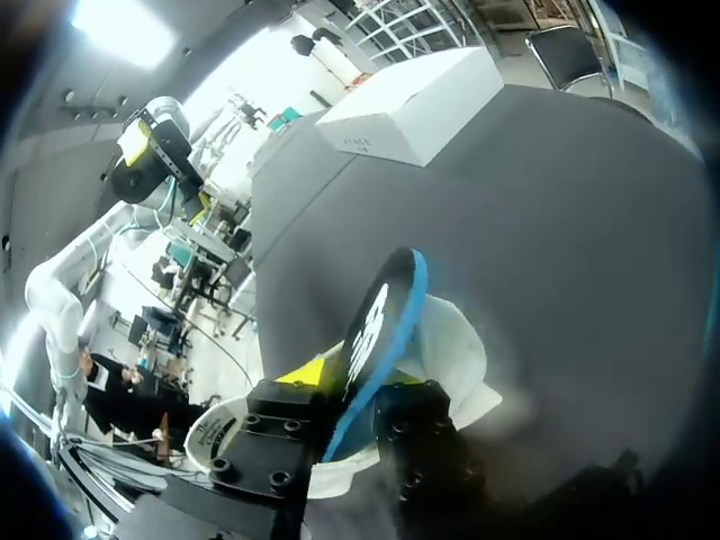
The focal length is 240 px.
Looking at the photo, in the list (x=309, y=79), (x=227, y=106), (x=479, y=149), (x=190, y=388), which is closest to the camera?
(x=479, y=149)

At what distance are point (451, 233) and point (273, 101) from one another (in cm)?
478.8

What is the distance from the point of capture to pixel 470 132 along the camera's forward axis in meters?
0.290

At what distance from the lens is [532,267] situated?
0.164 m

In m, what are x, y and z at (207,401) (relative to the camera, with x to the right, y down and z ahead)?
(-1.589, 1.408, 1.975)

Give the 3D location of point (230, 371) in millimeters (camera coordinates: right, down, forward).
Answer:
(-1227, 993, 2014)

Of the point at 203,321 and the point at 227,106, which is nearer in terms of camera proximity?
the point at 227,106

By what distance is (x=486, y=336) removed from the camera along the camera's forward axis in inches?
6.64

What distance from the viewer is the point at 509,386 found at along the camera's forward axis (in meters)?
0.136

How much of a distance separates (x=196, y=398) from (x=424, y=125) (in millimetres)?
3538

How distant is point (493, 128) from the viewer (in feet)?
0.858

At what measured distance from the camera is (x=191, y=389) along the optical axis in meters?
2.567

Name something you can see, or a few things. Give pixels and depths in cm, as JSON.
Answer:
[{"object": "white box", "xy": [411, 107], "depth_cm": 26.4}]

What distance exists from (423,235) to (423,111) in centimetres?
18.8

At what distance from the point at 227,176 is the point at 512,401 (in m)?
4.611

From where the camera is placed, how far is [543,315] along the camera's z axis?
0.462 feet

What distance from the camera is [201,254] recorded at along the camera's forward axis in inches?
76.95

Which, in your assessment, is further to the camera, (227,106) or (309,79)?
(309,79)
